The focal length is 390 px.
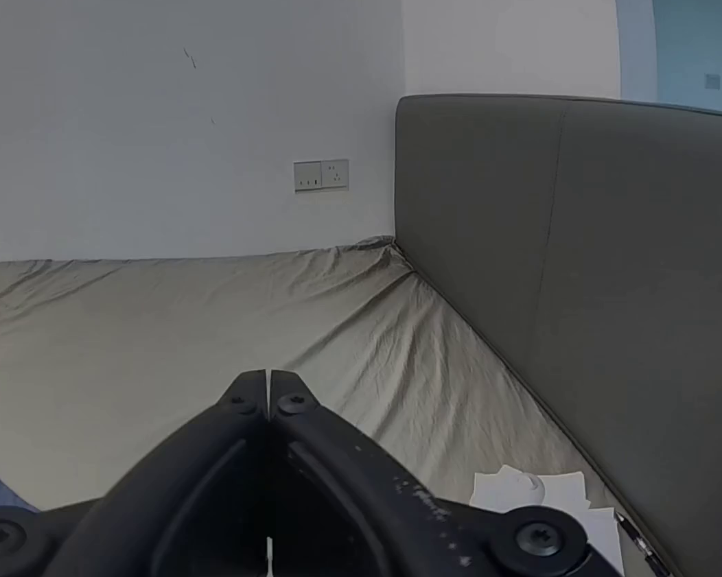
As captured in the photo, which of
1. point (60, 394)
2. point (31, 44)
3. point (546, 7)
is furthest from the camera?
point (31, 44)

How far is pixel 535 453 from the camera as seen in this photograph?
0.568 meters

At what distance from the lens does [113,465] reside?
0.483 m

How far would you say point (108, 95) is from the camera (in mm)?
905

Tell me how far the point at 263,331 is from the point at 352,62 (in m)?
0.844

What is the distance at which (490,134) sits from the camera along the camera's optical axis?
2.237ft

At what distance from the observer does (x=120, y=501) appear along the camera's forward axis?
5.3cm

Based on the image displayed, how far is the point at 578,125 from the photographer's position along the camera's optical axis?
1.542ft

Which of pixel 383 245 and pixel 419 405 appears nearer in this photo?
pixel 419 405

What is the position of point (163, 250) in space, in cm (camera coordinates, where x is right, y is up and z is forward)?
(-65.0, 11.1, 117.3)

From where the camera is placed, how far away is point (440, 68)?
0.928 m

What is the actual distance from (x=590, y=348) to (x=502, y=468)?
0.213 meters

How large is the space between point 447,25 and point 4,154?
1464mm

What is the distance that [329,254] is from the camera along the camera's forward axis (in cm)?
127.9

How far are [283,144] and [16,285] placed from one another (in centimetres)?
99.1

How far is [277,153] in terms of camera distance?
1135mm

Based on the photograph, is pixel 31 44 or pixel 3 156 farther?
pixel 3 156

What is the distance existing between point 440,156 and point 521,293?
0.408 meters

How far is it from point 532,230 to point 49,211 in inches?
54.79

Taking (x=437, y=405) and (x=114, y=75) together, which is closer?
(x=437, y=405)

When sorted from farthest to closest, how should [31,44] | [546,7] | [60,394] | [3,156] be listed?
[3,156]
[31,44]
[60,394]
[546,7]

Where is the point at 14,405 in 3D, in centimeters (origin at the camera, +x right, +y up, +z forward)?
(-61.9, -26.5, 51.9)

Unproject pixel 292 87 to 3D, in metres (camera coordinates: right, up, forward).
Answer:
(-0.194, 0.605, 1.054)
